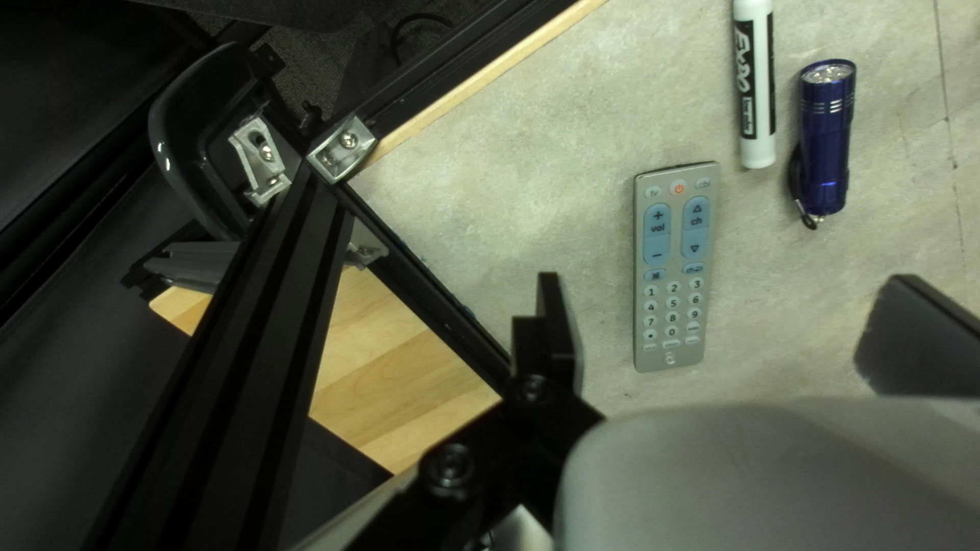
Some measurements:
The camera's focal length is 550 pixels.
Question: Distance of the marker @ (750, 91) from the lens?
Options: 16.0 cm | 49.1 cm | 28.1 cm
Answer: 28.1 cm

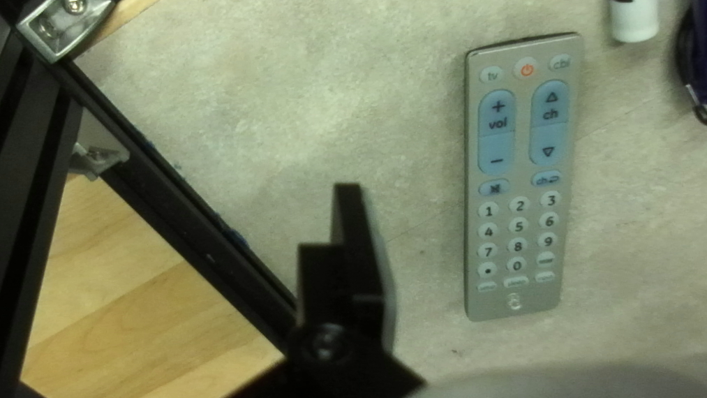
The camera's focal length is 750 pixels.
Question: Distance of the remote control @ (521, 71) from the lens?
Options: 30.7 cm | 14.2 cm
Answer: 30.7 cm

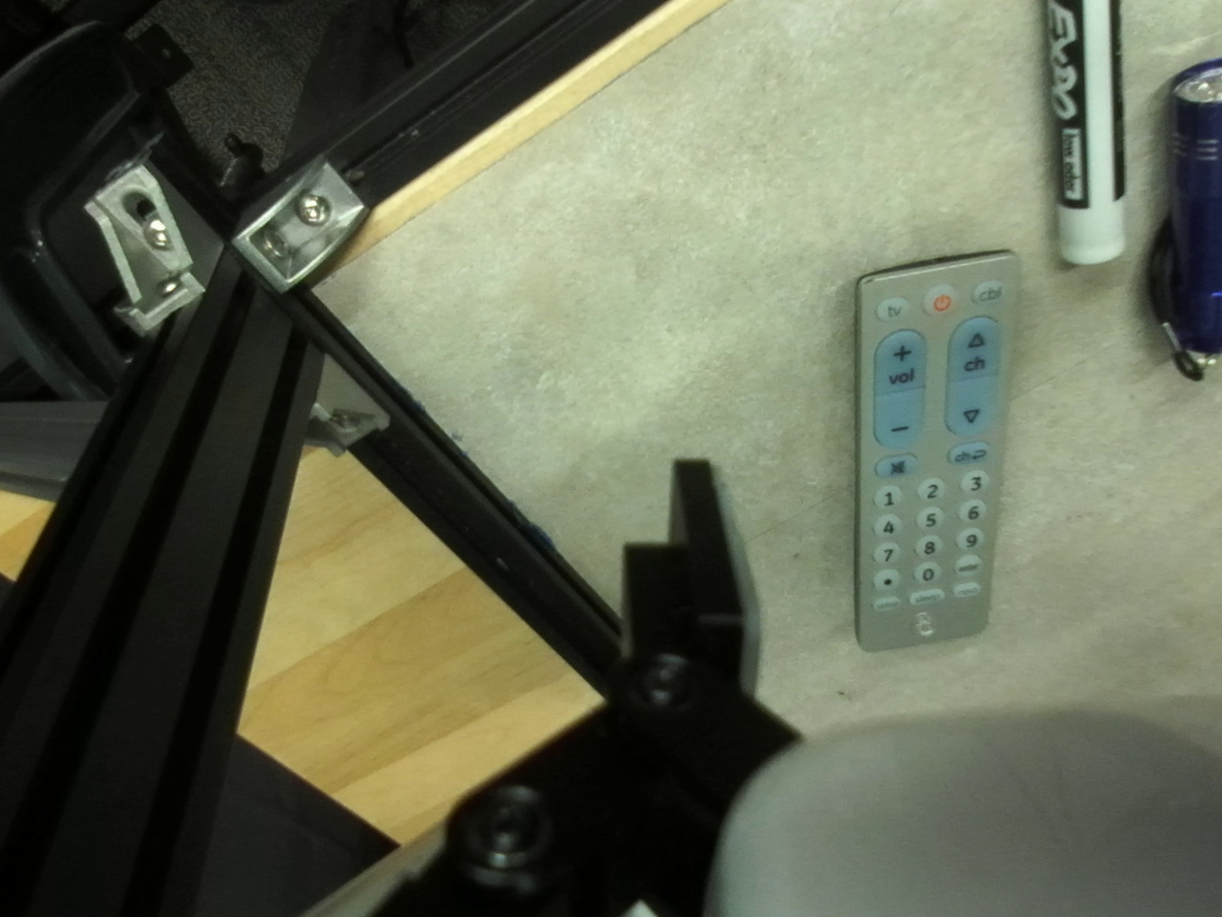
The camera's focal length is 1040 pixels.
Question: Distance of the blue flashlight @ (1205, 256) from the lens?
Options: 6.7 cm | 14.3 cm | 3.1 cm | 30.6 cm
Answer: 30.6 cm

